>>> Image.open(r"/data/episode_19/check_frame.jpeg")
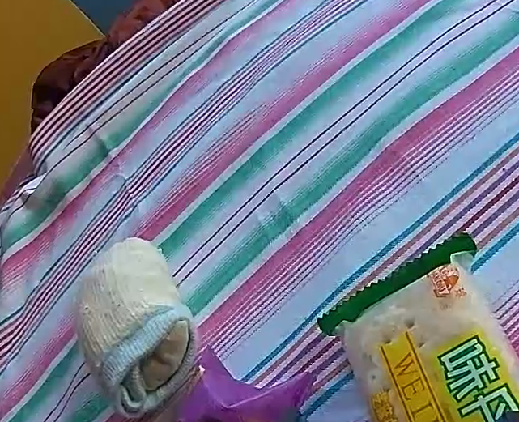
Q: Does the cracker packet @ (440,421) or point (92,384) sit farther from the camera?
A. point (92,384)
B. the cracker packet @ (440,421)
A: A. point (92,384)
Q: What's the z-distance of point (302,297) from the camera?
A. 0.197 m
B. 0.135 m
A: A. 0.197 m
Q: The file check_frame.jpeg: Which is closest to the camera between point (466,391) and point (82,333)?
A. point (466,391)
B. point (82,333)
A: A. point (466,391)
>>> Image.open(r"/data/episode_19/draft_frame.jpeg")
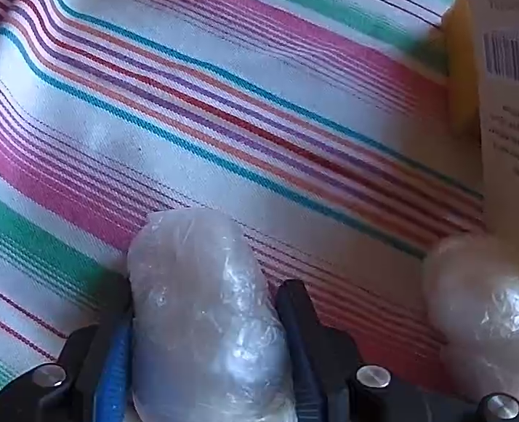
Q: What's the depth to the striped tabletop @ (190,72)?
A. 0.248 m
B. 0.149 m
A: B. 0.149 m
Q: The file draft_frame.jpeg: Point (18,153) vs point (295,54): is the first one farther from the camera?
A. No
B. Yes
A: A. No
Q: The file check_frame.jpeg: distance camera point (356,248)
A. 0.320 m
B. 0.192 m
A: B. 0.192 m
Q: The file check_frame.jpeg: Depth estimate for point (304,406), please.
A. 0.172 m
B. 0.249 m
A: A. 0.172 m
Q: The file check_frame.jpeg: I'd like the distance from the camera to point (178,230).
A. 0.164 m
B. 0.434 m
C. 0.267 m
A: C. 0.267 m
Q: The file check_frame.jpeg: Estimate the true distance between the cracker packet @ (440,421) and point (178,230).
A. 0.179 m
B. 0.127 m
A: A. 0.179 m
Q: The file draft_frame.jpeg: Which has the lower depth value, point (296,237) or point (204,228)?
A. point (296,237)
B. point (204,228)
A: B. point (204,228)
